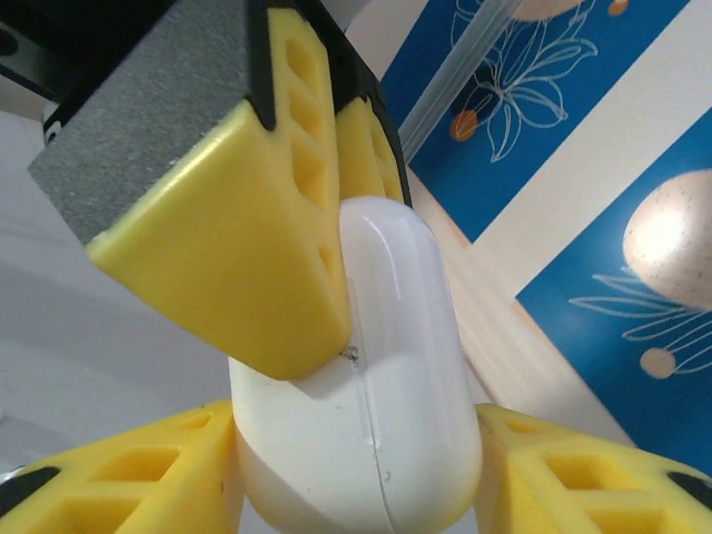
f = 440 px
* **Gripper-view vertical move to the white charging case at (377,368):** Up.
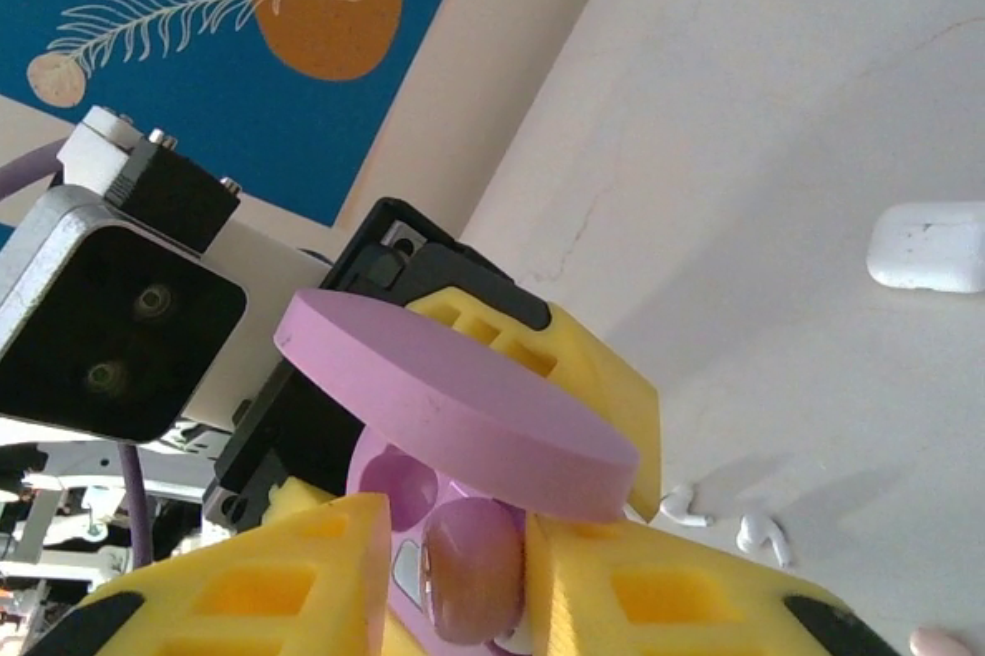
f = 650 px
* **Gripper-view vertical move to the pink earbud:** Down.
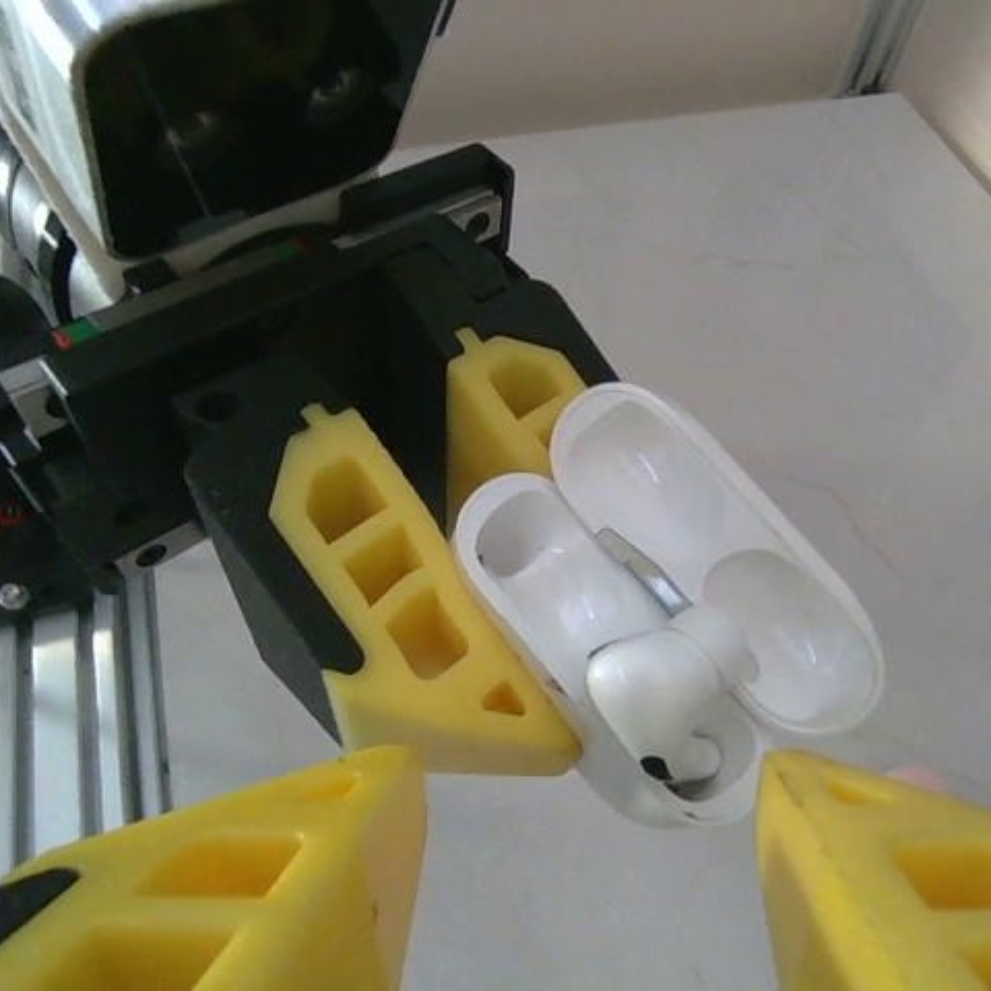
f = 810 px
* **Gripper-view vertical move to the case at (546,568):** Up.
